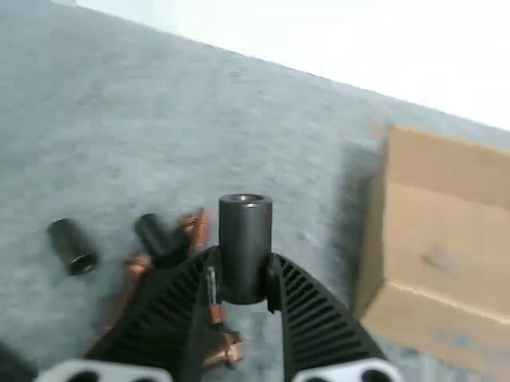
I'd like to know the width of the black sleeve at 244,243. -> 1.8 cm.
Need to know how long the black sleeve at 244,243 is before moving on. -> 3.9 cm.
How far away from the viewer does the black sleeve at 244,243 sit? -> 12.2 cm.
